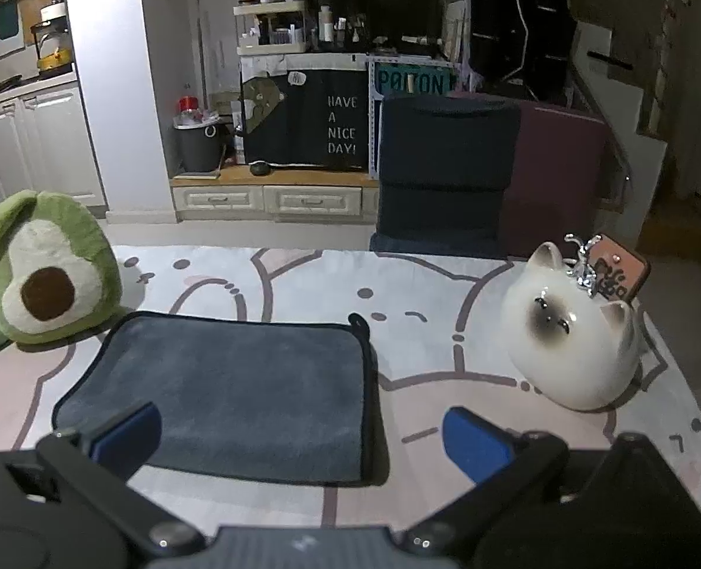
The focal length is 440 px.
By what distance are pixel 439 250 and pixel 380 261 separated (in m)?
0.664

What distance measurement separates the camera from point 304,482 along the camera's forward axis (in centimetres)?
33.7

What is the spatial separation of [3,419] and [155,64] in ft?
6.458

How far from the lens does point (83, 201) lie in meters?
2.200

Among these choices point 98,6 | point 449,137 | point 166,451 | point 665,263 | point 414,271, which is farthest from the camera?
point 665,263

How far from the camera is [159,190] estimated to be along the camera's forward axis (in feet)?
7.021

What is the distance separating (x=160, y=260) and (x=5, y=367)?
0.273 meters

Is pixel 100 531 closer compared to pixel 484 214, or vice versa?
pixel 100 531

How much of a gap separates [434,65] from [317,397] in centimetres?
180.9

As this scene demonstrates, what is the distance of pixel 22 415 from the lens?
0.356 metres

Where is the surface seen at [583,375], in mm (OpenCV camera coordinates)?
(225, 83, 370)

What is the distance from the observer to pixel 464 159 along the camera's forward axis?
113.3 centimetres

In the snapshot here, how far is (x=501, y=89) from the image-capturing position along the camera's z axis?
1713 mm

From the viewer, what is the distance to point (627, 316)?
34.6cm

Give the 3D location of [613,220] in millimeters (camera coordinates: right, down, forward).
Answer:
(1459, -367, 2084)

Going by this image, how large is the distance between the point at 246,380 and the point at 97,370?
0.165 meters

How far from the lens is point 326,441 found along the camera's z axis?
0.337m

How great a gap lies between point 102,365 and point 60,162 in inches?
90.17

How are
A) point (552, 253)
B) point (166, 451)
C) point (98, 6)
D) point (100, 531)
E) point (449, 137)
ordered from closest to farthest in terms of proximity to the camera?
point (100, 531), point (166, 451), point (552, 253), point (449, 137), point (98, 6)

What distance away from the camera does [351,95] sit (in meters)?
1.906

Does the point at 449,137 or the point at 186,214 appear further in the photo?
the point at 186,214

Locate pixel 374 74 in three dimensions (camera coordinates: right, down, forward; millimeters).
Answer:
(124, -936, 1799)

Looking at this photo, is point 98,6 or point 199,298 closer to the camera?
point 199,298
